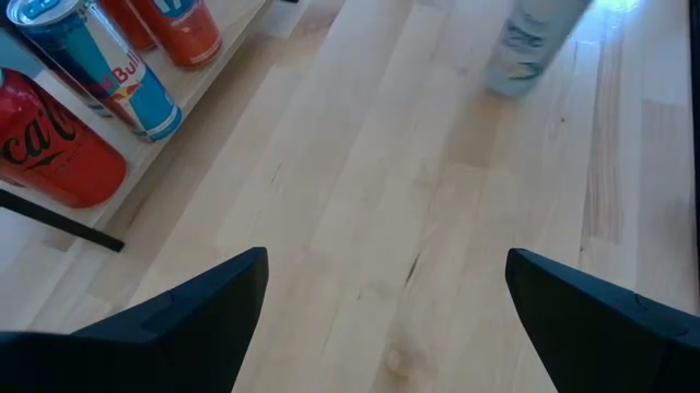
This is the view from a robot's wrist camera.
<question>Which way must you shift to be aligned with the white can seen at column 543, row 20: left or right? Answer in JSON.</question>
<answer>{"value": "right"}</answer>
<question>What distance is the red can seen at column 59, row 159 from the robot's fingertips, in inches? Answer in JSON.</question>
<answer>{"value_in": 11}</answer>
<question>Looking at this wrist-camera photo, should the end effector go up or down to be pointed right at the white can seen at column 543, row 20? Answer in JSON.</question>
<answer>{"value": "up"}</answer>
